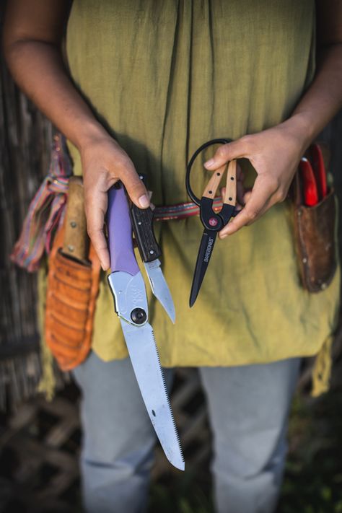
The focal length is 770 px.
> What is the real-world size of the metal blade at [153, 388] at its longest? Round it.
~18 cm
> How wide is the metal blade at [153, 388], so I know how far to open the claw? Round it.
~3 cm
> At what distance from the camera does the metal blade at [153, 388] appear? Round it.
~94 cm
